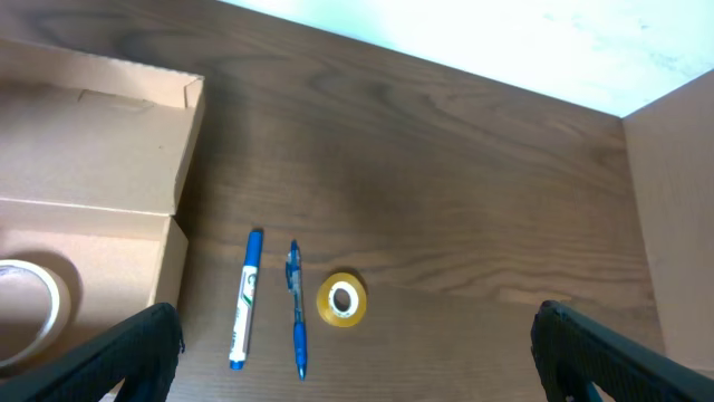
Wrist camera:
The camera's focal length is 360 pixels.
Q: I need the approach-axis distance from the fingertips to the yellow tape roll @ (340, 316). [inches]
A: 9.1 in.
Q: hmm, the yellow tape roll @ (340, 316)... left of my hand or right?
A: Left.
Q: Would moving the gripper 18 in in its pointing direction leave it still before the marker @ (249, 278)?
A: Nope.
Q: Check whether the blue pen @ (293, 274) sits less than 6.4 in away from the jaw tips.
A: Nope.
